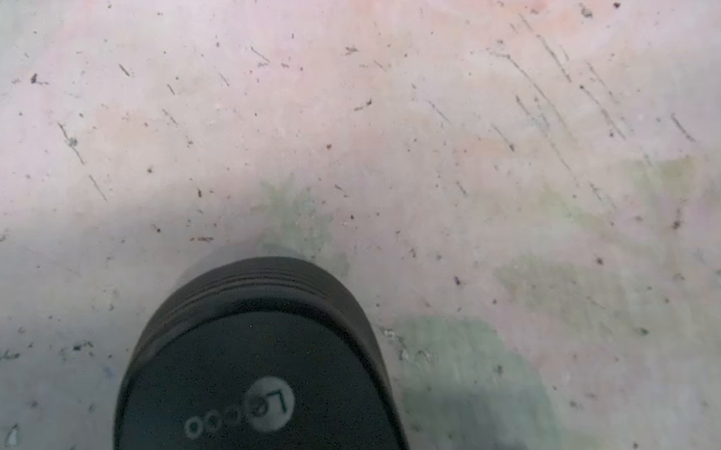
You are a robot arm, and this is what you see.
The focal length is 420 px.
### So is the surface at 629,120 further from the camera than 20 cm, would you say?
no

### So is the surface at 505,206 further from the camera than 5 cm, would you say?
yes

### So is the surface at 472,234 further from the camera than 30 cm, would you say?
no

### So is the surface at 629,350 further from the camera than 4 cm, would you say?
yes

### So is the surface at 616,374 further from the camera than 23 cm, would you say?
no

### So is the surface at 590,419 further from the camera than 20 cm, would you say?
no

